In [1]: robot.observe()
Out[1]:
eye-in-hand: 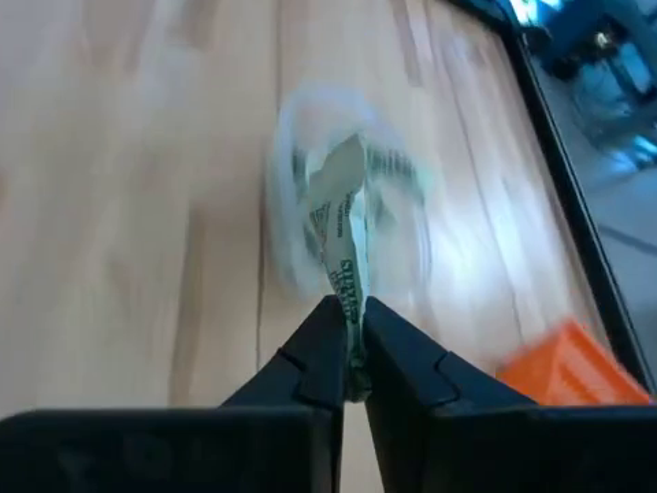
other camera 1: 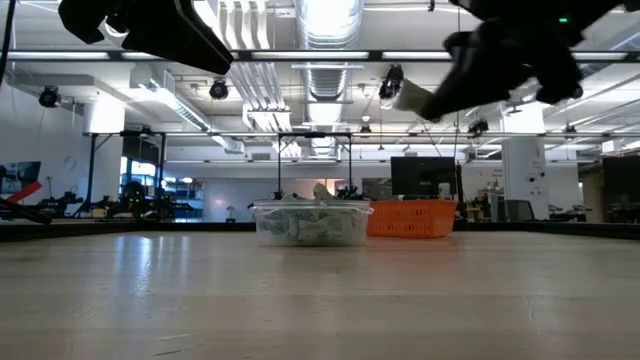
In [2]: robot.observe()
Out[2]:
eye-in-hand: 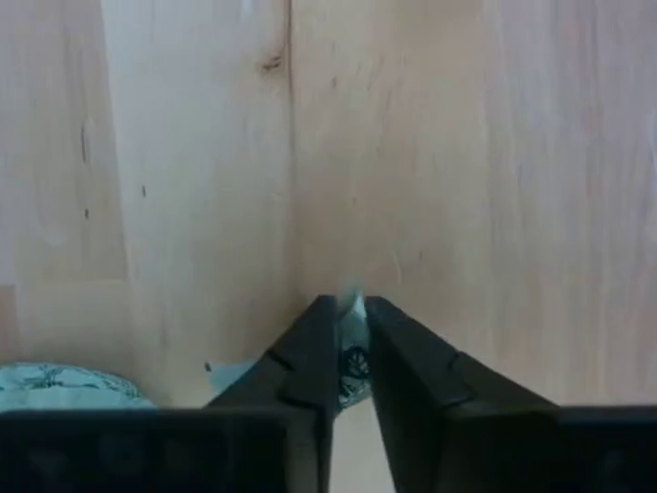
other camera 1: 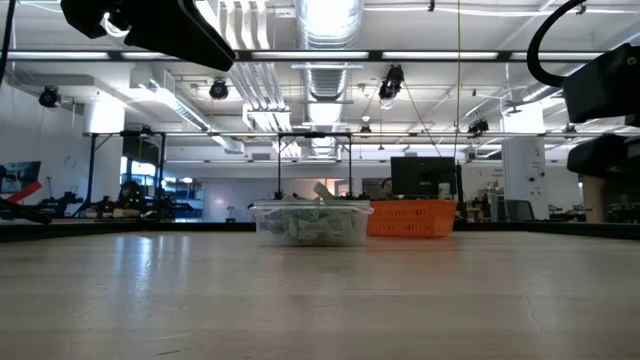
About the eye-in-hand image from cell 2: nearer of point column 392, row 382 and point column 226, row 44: Point column 392, row 382.
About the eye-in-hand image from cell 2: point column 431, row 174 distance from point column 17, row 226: 10.4 centimeters.
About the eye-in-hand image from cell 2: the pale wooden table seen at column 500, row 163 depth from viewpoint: 10.5 centimeters.
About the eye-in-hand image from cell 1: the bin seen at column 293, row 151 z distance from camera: 26.4 centimeters.
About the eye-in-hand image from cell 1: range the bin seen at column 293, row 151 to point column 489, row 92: 36.0 centimeters.
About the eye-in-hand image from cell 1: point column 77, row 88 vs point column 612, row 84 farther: Point column 612, row 84.
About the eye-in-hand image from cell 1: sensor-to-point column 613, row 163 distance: 291.0 centimeters.
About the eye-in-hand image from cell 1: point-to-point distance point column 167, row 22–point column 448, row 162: 26.0 centimeters.
